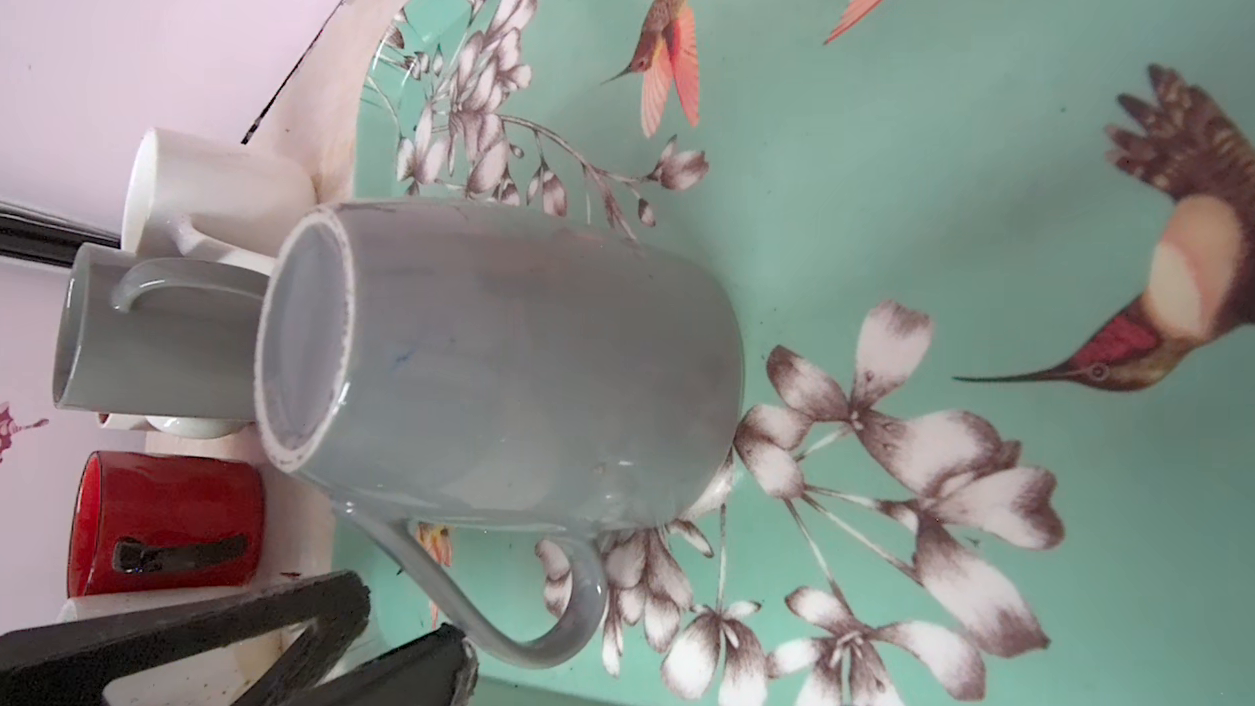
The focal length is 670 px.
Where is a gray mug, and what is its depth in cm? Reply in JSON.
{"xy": [160, 318], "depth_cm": 34.1}
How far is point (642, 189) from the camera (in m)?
0.234
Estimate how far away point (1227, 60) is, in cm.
12.7
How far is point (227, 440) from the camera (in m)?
0.506
